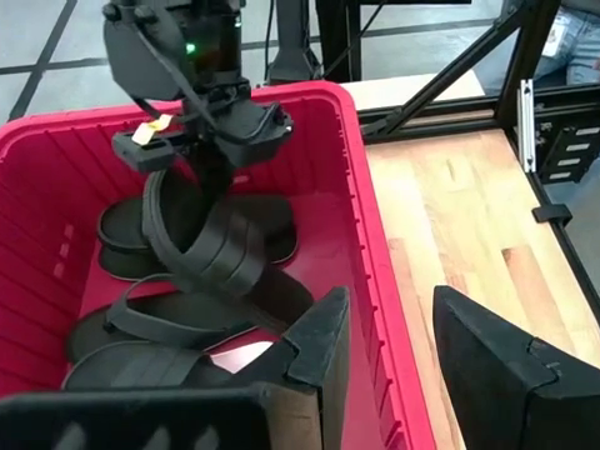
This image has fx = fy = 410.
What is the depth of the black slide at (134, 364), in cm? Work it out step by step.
True span ≈ 14.1 cm
Opposite edges: (73, 366), (211, 363)
Span in pixels = sqrt((211 - 73)^2 + (366 - 363)^2) = 138 px
Depth = focal length * true span / span in pixels = 410 * 14.1 / 138 = 41.9 cm
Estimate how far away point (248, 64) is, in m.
2.31
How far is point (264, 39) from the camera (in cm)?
243.3
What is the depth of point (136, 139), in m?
0.35
